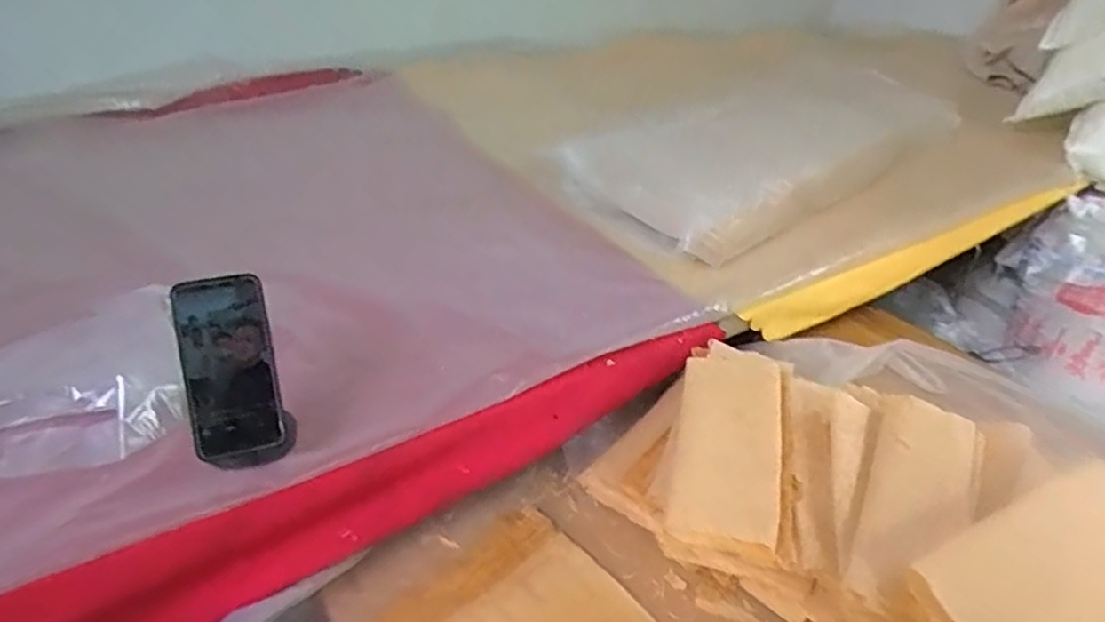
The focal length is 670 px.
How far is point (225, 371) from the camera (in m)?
0.626
